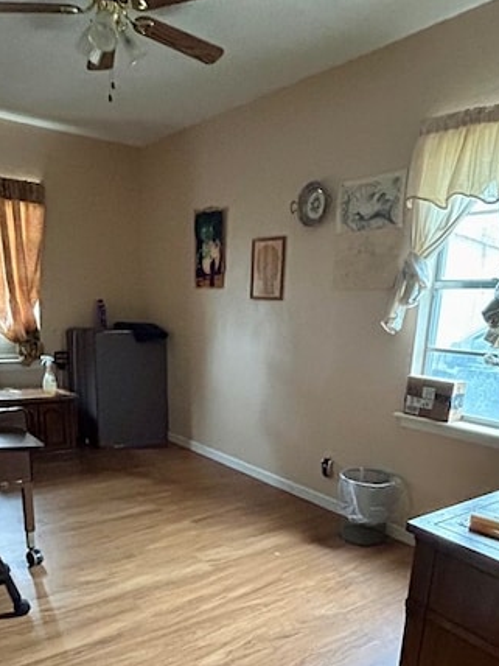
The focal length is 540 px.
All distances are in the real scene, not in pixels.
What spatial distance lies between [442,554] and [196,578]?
163 centimetres

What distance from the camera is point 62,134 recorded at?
4.78 meters

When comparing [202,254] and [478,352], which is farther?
[202,254]

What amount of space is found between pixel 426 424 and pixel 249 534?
1.13 meters

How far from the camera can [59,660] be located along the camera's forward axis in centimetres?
171

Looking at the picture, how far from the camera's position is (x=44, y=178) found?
4681mm

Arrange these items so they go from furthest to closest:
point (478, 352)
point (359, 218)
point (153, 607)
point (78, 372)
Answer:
point (78, 372), point (359, 218), point (478, 352), point (153, 607)

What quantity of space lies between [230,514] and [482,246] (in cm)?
199

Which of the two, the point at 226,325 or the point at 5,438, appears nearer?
the point at 5,438

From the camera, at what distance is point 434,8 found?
2.77 meters

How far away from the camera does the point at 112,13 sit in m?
2.40

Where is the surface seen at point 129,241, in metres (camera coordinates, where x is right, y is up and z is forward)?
(-1.10, 0.76, 5.16)

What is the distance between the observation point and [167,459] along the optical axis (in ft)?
13.9

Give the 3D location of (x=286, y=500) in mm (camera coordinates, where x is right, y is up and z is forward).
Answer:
(249, -1133, 3432)

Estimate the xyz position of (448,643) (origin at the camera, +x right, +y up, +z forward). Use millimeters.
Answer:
(403, -626, 981)

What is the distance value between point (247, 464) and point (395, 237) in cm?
194

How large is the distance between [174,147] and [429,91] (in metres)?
2.37

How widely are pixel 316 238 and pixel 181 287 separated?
158cm

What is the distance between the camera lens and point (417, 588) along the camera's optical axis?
1044 mm

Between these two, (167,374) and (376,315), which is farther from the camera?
(167,374)

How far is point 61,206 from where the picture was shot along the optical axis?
15.7ft

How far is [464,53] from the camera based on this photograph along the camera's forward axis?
9.07ft

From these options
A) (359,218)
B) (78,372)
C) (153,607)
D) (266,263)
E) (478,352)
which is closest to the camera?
(153,607)
